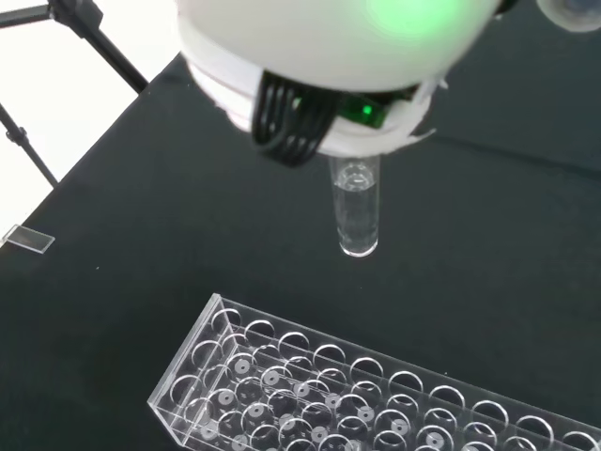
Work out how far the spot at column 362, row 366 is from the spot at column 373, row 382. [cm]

1.3 cm

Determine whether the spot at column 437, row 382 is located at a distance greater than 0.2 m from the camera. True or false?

true

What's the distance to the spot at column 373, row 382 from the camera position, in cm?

40.2 cm

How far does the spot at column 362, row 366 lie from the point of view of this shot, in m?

0.407 m

